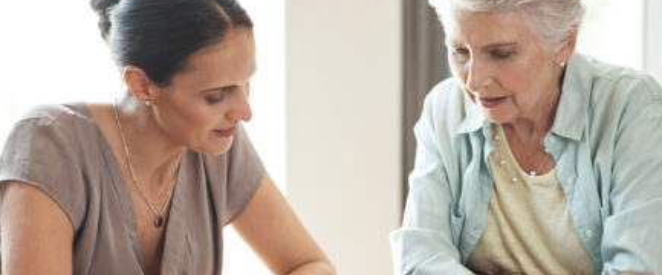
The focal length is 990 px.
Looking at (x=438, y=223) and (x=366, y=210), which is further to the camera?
(x=366, y=210)

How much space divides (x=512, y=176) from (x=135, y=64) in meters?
0.63

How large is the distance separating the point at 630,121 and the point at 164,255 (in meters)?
0.75

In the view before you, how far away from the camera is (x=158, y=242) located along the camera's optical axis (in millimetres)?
1567

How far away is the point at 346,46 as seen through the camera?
2612 millimetres

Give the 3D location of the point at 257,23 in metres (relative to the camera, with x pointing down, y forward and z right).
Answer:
(-0.31, 2.73, -0.20)

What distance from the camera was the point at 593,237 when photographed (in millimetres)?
1548

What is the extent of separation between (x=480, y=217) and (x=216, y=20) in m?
0.54

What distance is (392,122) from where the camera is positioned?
259 cm

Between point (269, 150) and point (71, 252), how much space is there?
4.52ft

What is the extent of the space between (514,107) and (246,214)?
1.60ft

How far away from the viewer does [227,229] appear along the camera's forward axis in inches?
120

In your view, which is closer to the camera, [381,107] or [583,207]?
[583,207]

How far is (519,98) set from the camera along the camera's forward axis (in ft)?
5.20

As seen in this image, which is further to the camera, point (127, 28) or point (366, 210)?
point (366, 210)

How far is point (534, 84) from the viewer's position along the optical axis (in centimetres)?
159

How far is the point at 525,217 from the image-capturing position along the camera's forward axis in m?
1.60

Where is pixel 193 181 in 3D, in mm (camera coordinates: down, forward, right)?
(70, 1617, -220)

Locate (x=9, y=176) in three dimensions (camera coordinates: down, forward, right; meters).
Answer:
(0.05, 1.38, -0.43)

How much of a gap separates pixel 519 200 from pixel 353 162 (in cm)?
105

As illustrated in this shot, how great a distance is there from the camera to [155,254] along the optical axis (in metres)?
1.57
